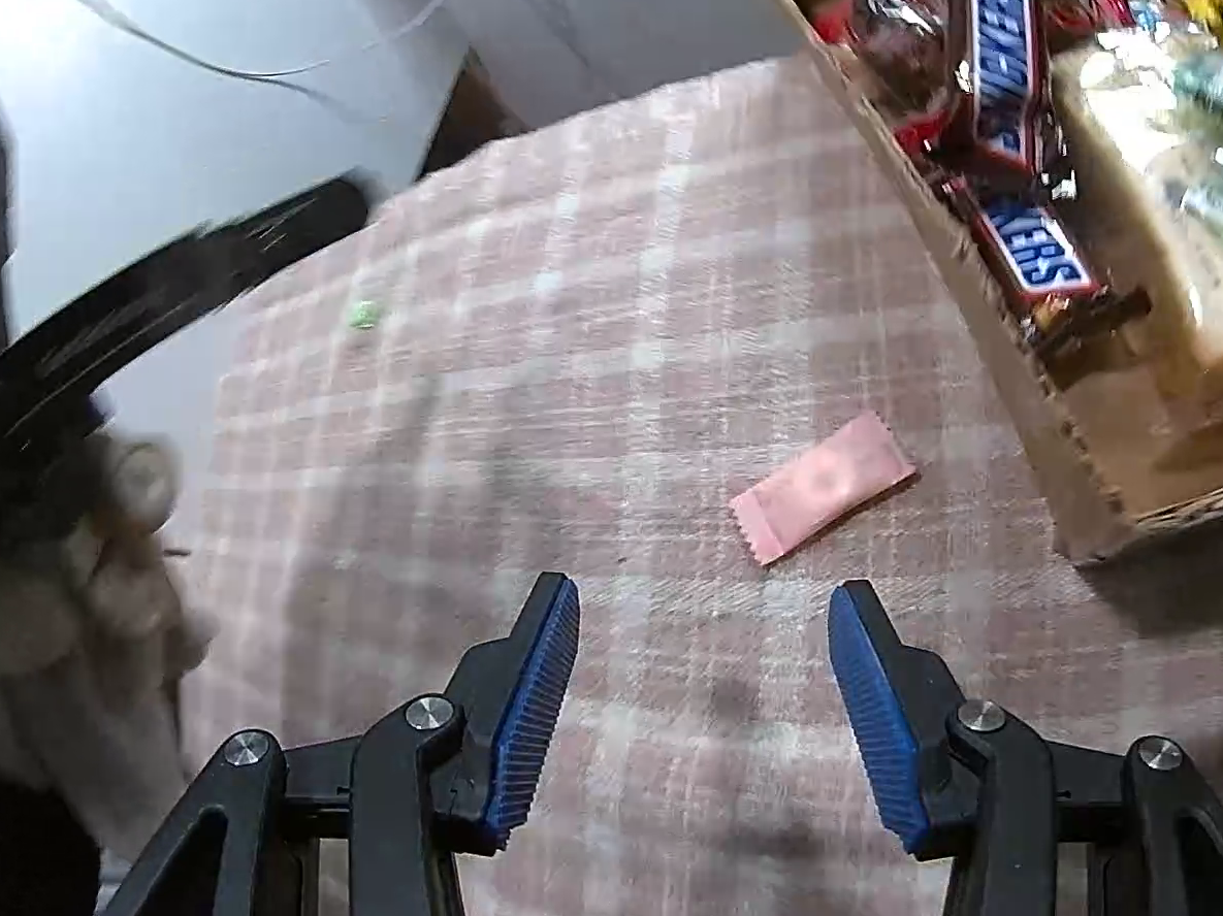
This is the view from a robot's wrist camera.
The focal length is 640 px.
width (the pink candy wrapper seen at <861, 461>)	2 centimetres
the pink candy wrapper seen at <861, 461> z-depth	17 centimetres
